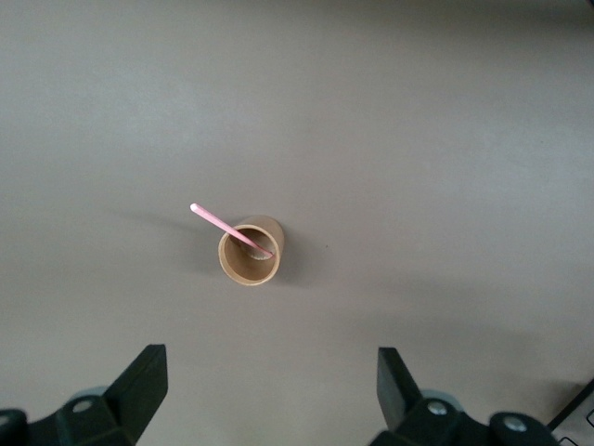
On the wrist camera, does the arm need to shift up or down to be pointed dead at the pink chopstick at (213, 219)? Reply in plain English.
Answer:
Move the hand up.
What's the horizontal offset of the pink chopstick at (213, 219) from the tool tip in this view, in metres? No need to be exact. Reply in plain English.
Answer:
0.09 meters left.
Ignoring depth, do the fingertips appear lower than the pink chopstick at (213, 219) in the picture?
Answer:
Yes.
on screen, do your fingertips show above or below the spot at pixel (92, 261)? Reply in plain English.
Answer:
The fingertips appear below the spot at pixel (92, 261) in the picture.
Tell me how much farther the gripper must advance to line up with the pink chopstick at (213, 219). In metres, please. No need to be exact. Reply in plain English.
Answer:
About 0.26 meters along the axis.
